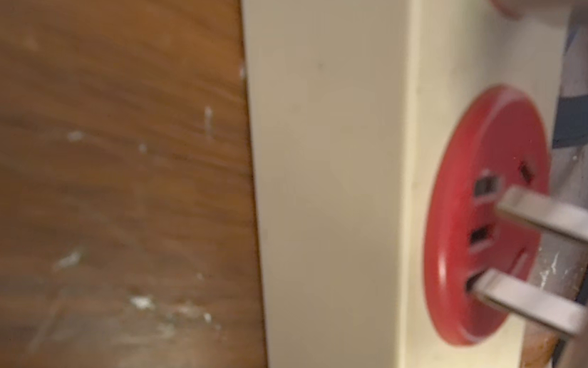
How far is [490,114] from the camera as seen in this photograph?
67mm

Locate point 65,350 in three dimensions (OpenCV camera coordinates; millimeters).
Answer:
(-29, 21, 63)

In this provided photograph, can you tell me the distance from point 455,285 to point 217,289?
0.124ft

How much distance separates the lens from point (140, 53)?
0.07 metres

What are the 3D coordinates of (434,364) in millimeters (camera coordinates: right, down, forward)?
(22, 26, 69)

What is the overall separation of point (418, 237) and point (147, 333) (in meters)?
0.04

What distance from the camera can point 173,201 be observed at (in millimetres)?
73

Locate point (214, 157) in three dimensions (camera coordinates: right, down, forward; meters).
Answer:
(-0.011, -0.003, 0.077)

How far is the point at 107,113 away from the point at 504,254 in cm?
6.0

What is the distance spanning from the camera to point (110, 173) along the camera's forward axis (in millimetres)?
68

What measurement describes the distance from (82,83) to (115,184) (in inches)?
0.45

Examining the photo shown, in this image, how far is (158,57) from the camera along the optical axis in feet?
0.23

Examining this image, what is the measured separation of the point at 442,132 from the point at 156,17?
1.56 inches

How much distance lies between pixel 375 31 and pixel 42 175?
0.04m

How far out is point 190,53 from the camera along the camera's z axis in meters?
0.07

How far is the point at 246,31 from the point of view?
2.95 inches

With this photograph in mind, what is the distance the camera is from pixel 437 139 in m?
0.06

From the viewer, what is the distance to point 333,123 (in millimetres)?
66
